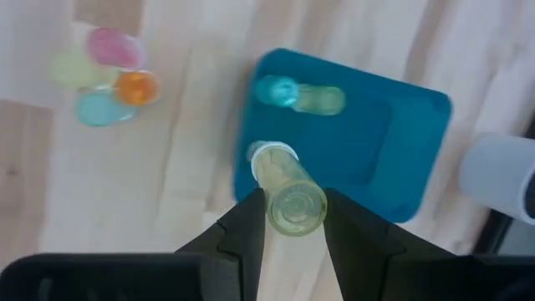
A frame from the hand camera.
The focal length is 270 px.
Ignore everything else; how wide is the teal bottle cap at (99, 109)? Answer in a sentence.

To grasp the teal bottle cap at (99, 109), the gripper must open about 30 millimeters.

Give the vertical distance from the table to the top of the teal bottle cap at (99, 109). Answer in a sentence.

The top of the teal bottle cap at (99, 109) is 62 millimeters above the table.

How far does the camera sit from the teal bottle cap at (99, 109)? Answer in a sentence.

The estimated depth of the teal bottle cap at (99, 109) from the camera is 174 millimeters.

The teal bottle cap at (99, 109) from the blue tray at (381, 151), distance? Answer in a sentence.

Measured point to point, the teal bottle cap at (99, 109) and the blue tray at (381, 151) are 279 millimeters apart.

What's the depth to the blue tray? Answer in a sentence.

Measured from the camera, the blue tray is 315 millimeters away.

